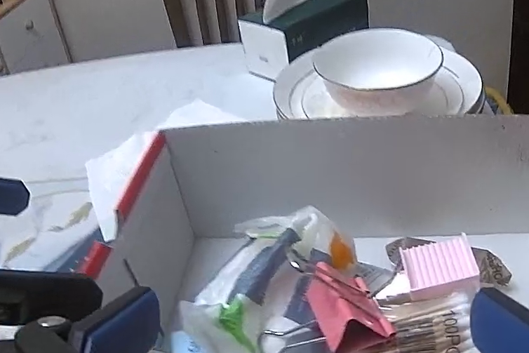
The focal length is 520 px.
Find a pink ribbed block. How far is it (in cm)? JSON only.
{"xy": [439, 269], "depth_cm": 30.7}
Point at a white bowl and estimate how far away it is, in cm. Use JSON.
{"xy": [377, 70], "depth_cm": 49.2}
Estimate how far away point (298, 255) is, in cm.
28.4
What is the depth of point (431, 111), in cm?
46.2
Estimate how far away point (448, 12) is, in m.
1.348
